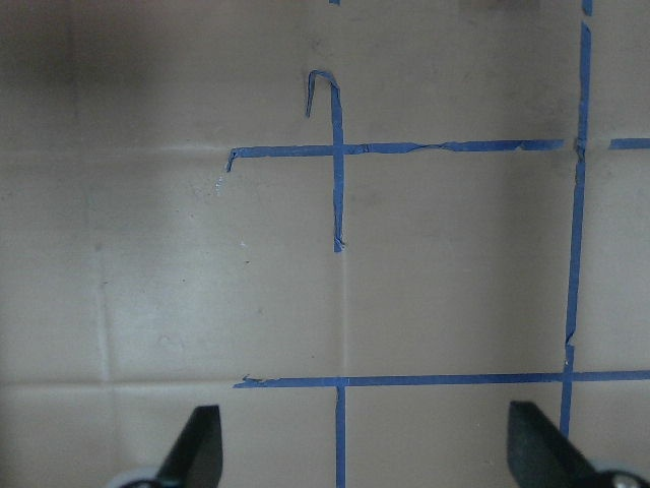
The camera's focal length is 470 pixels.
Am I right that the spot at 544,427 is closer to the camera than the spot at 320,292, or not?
yes
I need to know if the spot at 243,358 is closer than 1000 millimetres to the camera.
yes
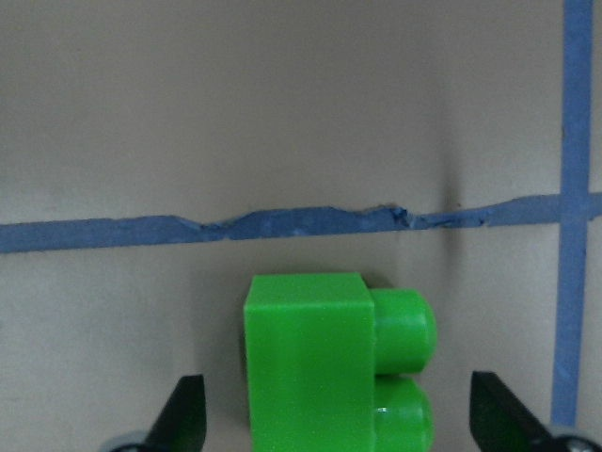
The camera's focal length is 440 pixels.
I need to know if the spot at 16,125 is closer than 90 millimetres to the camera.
no
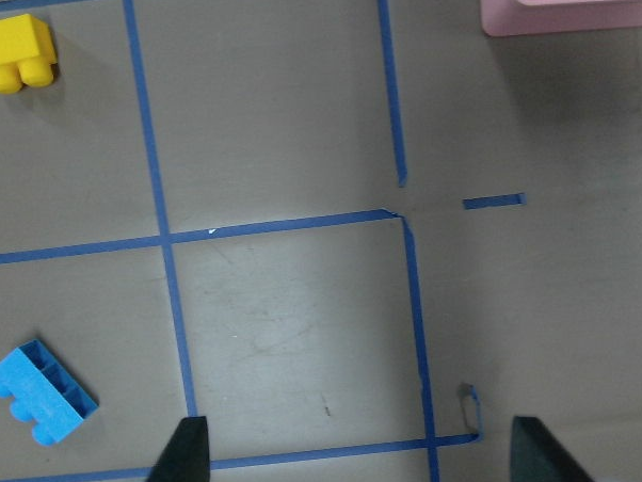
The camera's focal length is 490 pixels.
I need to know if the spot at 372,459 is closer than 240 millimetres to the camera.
no
